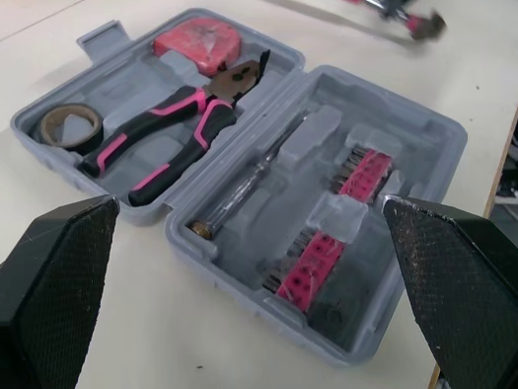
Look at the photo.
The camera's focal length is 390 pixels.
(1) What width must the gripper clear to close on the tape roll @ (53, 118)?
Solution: Around 0.043 m, I'd say.
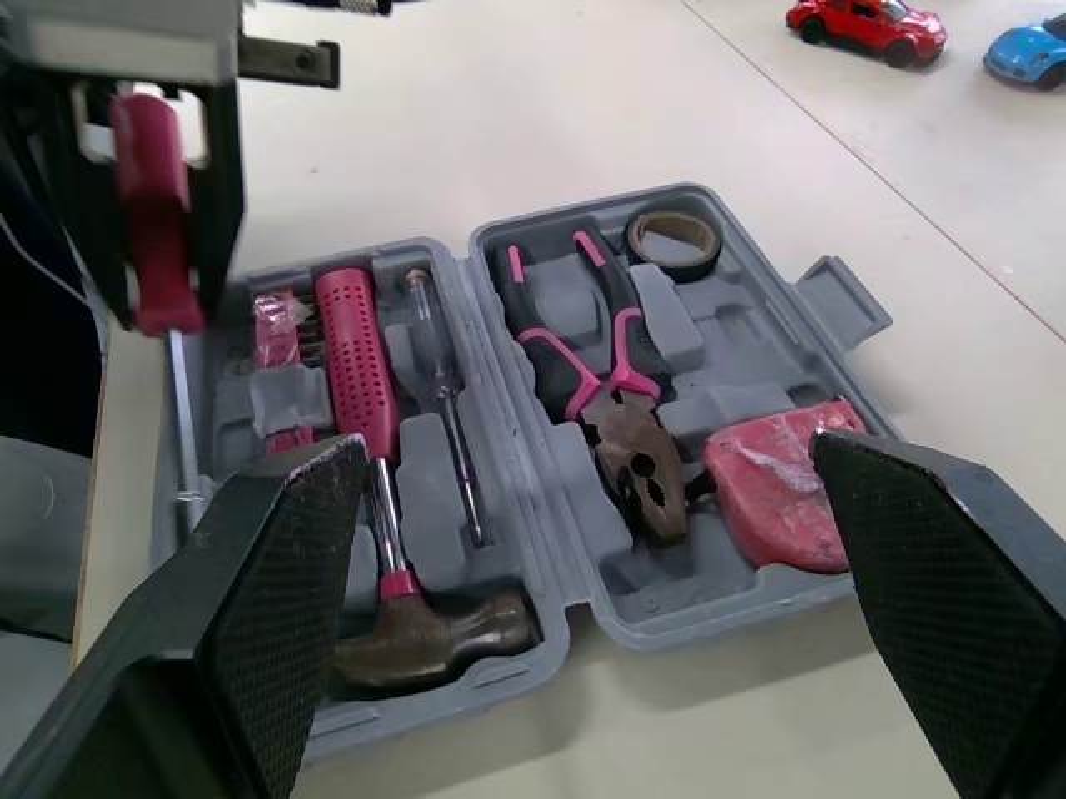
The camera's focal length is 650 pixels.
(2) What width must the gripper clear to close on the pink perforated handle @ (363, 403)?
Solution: Around 0.022 m, I'd say.
